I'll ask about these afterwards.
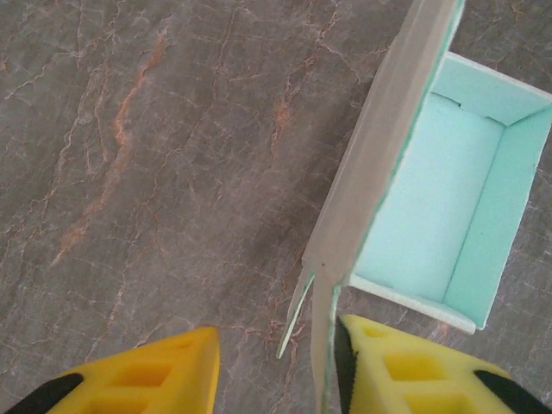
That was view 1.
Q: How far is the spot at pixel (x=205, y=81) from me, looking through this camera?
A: Roughly 239 mm.
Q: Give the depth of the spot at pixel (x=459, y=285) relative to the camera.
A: The spot at pixel (x=459, y=285) sits about 221 mm away.
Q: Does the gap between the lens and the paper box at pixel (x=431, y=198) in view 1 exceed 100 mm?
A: yes
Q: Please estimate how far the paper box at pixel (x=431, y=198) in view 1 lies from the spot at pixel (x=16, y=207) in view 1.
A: I'd say 284 mm.
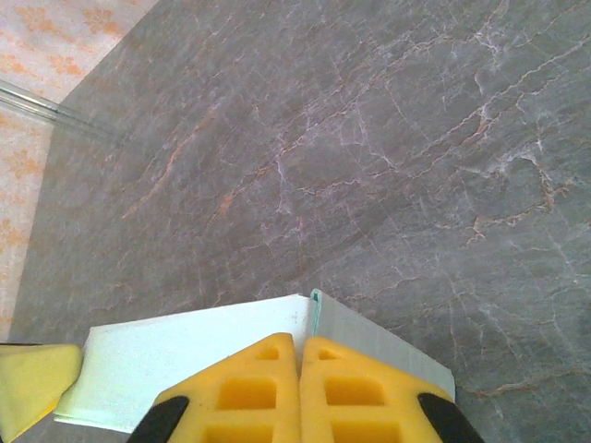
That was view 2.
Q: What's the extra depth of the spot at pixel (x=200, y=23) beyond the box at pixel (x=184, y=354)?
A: About 276 mm further away.
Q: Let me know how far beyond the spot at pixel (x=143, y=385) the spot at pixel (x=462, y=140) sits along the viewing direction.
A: Depth difference is 49 mm.
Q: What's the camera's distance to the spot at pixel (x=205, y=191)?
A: It's roughly 319 mm from the lens.
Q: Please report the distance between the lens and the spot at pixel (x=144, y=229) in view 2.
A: Estimated at 375 mm.
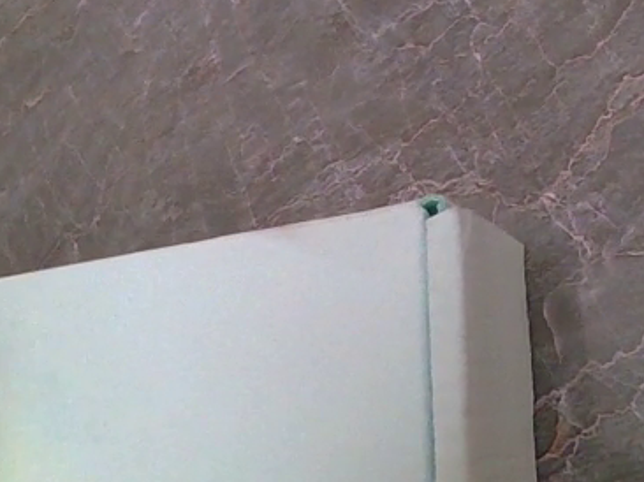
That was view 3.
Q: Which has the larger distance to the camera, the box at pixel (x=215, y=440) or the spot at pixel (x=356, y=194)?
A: Farther: the spot at pixel (x=356, y=194)
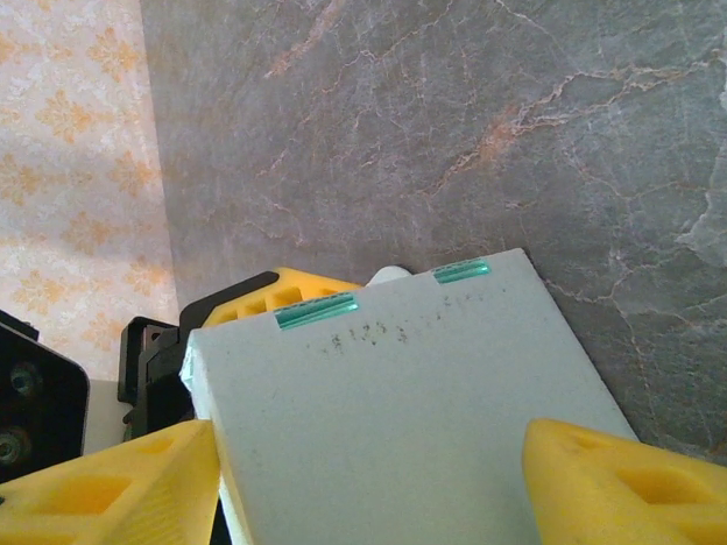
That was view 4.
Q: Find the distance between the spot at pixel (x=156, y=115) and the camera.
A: 557 mm, roughly.
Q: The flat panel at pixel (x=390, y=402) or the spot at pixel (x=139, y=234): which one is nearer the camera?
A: Should be the flat panel at pixel (x=390, y=402).
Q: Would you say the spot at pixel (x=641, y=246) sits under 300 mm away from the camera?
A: yes
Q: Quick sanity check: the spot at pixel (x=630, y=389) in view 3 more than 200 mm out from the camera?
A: no
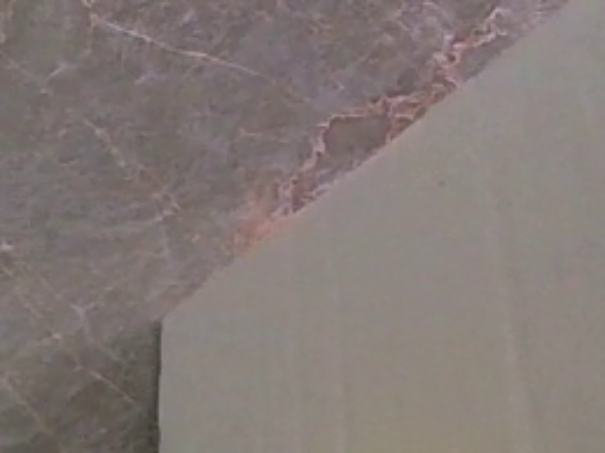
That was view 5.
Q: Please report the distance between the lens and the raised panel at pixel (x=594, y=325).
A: The raised panel at pixel (x=594, y=325) sits about 65 mm away.
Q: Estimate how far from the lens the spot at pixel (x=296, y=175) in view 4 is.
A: 266 mm, roughly.
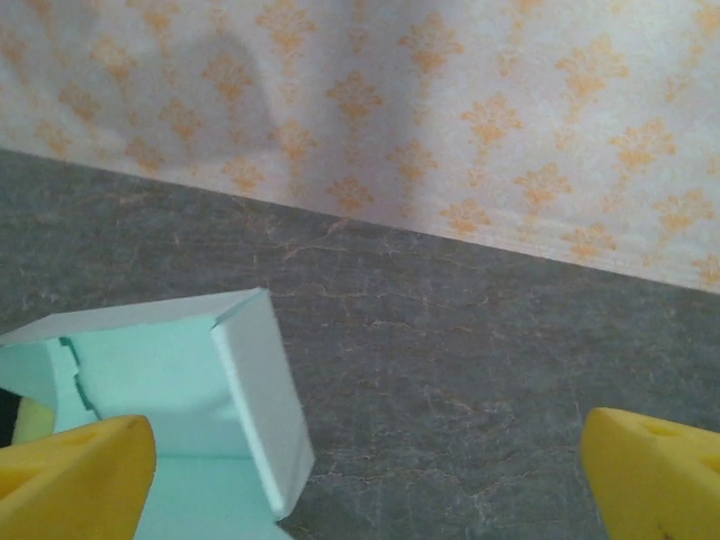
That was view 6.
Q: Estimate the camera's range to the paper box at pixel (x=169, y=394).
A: Estimated at 241 mm.
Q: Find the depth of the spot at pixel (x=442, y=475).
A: Depth: 353 mm.
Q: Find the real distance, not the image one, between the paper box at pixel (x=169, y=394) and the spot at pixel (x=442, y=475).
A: approx 226 mm
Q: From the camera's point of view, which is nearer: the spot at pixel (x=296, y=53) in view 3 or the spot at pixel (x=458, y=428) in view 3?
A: Looks like the spot at pixel (x=458, y=428) in view 3.
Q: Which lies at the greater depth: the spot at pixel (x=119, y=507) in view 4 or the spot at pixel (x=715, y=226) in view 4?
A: Looks like the spot at pixel (x=715, y=226) in view 4.
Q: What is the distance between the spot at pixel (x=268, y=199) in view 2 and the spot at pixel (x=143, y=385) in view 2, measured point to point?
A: Estimated: 155 mm.
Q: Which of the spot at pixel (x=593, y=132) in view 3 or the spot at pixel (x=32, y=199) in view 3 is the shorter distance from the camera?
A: The spot at pixel (x=593, y=132) in view 3, by the look of it.
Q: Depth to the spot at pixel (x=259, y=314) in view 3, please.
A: The spot at pixel (x=259, y=314) in view 3 sits about 143 mm away.
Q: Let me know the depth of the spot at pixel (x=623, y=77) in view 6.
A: 382 mm, roughly.
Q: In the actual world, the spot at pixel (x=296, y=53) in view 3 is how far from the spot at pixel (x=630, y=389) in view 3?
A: approx 132 mm
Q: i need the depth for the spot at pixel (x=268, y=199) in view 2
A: 264 mm, roughly.
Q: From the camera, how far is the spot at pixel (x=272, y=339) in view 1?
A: That's 226 mm.
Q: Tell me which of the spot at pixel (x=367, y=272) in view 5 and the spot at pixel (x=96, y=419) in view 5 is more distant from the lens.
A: It's the spot at pixel (x=96, y=419) in view 5.
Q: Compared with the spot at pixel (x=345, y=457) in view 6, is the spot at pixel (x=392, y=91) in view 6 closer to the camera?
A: no
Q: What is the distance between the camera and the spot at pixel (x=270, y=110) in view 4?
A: Depth: 280 mm.
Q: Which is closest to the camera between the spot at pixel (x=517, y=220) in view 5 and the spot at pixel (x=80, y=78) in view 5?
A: That's the spot at pixel (x=517, y=220) in view 5.
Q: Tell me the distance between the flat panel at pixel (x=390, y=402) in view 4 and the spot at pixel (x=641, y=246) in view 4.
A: 74 mm
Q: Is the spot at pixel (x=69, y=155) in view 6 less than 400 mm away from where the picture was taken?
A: no
